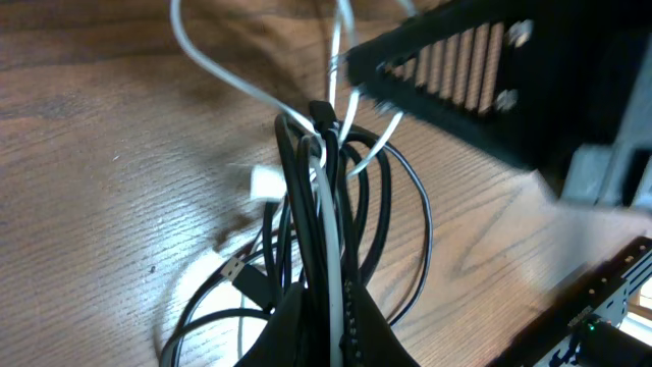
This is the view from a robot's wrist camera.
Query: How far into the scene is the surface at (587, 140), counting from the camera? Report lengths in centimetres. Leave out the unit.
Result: 9.1
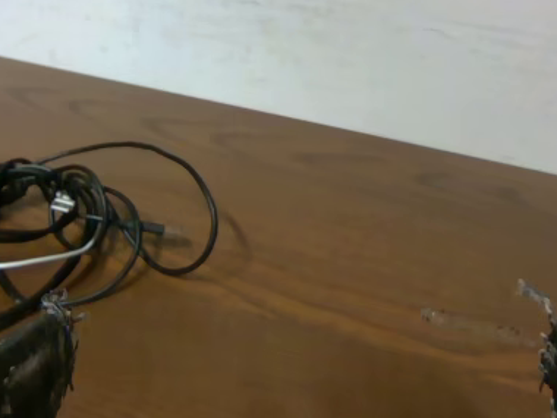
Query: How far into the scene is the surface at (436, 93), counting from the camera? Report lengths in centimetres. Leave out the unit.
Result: 55.9
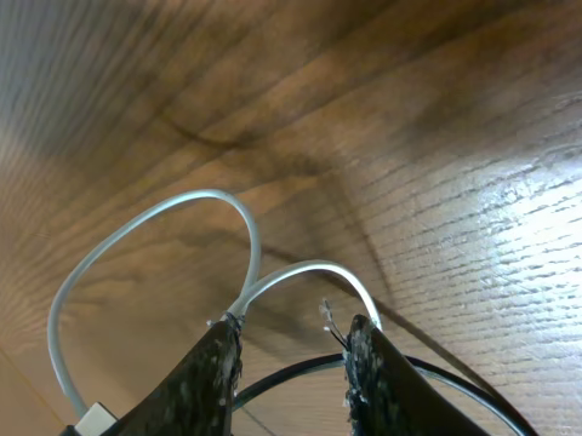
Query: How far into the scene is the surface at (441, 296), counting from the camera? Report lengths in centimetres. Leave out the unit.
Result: 13.9
